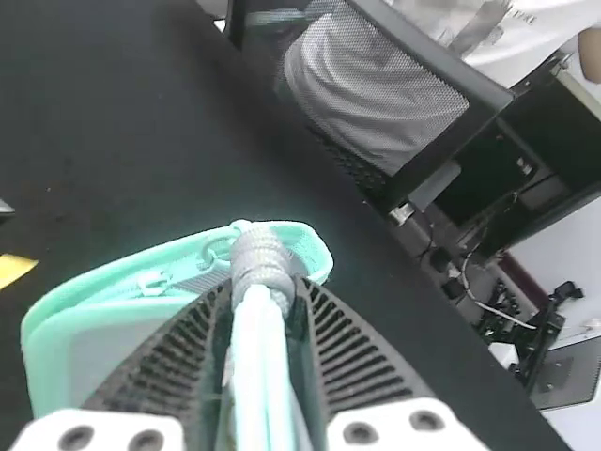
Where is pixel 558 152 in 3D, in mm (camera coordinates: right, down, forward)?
(722, -182, 1169)

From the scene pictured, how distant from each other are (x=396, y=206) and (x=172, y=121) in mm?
378

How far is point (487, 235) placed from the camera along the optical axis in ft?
4.717

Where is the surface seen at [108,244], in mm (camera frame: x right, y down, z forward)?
(-161, 22, 372)

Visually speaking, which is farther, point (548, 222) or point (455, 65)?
point (548, 222)

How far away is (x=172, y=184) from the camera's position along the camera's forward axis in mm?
434

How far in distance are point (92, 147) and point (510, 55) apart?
537mm

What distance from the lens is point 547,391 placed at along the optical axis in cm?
100.8

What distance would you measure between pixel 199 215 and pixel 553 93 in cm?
104.7

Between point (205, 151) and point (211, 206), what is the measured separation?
2.88 inches

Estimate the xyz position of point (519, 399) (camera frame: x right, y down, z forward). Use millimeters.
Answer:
(251, 200, 475)

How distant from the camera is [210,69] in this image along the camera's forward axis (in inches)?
21.82

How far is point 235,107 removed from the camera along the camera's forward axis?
535 mm

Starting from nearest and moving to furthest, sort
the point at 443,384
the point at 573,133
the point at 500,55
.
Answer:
the point at 443,384 < the point at 500,55 < the point at 573,133

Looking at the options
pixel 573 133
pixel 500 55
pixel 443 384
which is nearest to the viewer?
pixel 443 384

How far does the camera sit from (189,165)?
0.457 m

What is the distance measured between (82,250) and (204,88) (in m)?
0.261

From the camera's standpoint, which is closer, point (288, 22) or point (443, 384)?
point (443, 384)

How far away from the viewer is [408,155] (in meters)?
0.623

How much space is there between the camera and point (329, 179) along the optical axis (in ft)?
1.770

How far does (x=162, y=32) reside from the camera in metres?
0.552

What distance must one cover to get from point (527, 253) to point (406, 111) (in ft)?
3.498

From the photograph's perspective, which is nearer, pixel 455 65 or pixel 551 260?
pixel 455 65
